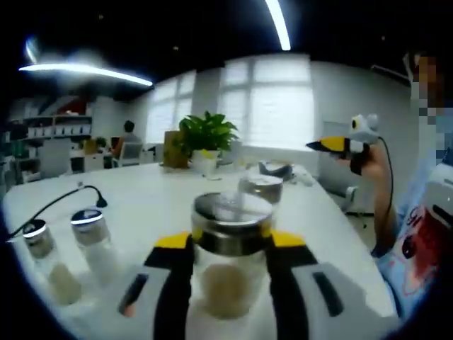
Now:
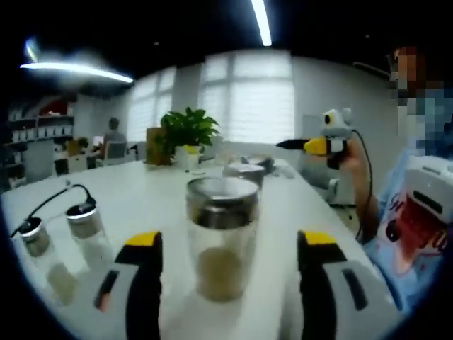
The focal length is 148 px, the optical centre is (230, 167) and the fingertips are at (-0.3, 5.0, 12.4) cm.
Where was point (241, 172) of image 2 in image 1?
[257, 185]
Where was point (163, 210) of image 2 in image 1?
[176, 216]
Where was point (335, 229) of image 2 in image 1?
[349, 241]
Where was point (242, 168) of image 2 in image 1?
[259, 180]
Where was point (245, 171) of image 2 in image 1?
[261, 185]
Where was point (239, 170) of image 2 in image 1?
[255, 183]
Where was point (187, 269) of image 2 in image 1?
[195, 282]
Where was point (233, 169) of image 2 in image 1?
[249, 182]
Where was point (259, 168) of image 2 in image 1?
[275, 182]
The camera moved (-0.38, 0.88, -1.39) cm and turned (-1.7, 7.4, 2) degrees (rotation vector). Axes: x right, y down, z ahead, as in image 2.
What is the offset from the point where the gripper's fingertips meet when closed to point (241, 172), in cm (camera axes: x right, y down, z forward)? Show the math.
Same point in image 1: (257, 185)
Lens distortion: small
Without the rotation = (257, 185) rotated by (1.7, -7.4, -2) degrees = (238, 180)
Shift in y = 180 − 172 = 8 px, too small to triangulate
Estimated depth ≈ 17.8 cm
Right of the camera = (x − centre x) × depth ÷ focal length = (241 − 230) × 17.8 ÷ 148 = 1.3 cm
Down from the camera = (y − centre y) × depth ÷ focal length = (172 − 167) × 17.8 ÷ 148 = 0.6 cm
Offset = (right, down, depth) − fingertips = (1.3, 0.6, 17.8) − (-0.3, 5.0, 12.4) = (1.6, -4.4, 5.4) cm
If I closed now, would that point be between the fingertips? no
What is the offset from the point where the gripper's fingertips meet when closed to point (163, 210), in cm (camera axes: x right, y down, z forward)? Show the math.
Same point in image 1: (176, 216)
Lens distortion: small
Without the rotation = (176, 216) rotated by (1.7, -7.4, -2) degrees = (156, 216)
Shift in x = 156 − 163 = -7 px, too small to triangulate
Estimated depth ≈ 31.1 cm
Right of the camera ≈ -15.9 cm
Down from the camera ≈ 9.9 cm
Offset = (right, down, depth) − fingertips = (-15.9, 9.9, 31.1) − (-0.3, 5.0, 12.4) = (-15.6, 4.9, 18.7) cm
If I closed now, would that point be between the fingertips? no
